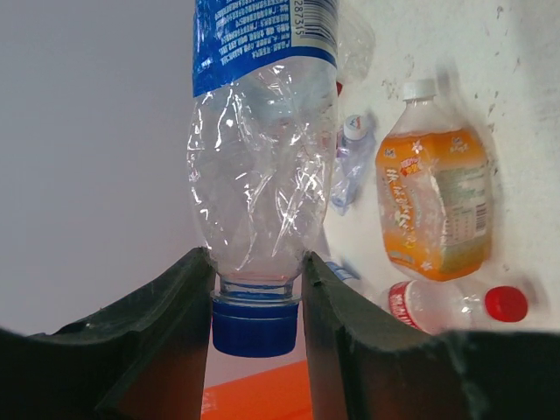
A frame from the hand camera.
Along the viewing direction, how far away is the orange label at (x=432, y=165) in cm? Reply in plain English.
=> The camera is 33.8 centimetres from the orange label at (x=432, y=165).
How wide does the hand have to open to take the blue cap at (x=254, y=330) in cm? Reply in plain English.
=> It measures about 1.6 centimetres.
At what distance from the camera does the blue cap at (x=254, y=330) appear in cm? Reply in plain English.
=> Its depth is about 11.5 centimetres.
